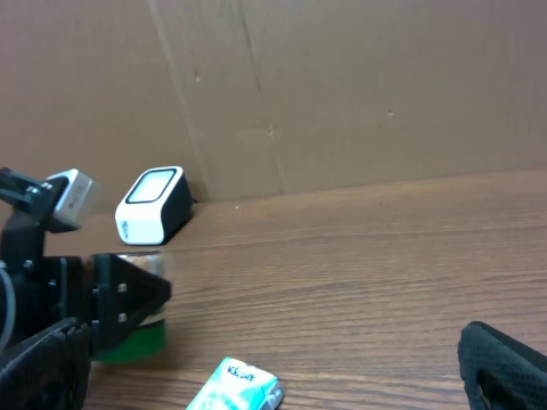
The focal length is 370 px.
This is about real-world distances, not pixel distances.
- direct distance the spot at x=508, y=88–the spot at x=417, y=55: 135 millimetres.
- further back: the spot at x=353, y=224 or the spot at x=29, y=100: The spot at x=29, y=100.
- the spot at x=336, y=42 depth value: 533 millimetres.
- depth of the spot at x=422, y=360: 296 millimetres.
